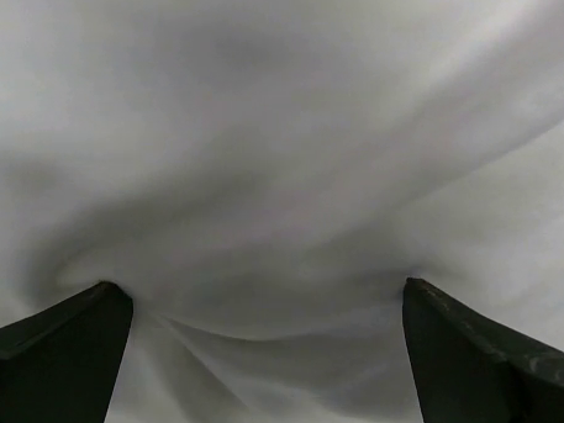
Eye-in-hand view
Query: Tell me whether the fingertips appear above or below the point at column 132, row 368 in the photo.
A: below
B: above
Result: B: above
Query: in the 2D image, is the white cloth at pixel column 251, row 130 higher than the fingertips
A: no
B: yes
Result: B: yes
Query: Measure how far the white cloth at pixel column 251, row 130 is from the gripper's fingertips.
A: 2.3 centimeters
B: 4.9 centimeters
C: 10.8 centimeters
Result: B: 4.9 centimeters
